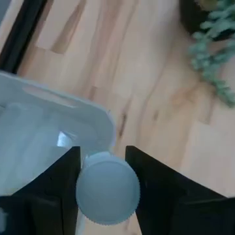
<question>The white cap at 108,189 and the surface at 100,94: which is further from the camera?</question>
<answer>surface at 100,94</answer>
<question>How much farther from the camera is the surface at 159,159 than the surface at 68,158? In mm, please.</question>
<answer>173</answer>
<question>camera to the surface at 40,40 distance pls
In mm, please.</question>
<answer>262</answer>
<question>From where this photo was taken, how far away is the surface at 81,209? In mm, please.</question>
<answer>77</answer>
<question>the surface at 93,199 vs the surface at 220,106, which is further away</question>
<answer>surface at 220,106</answer>
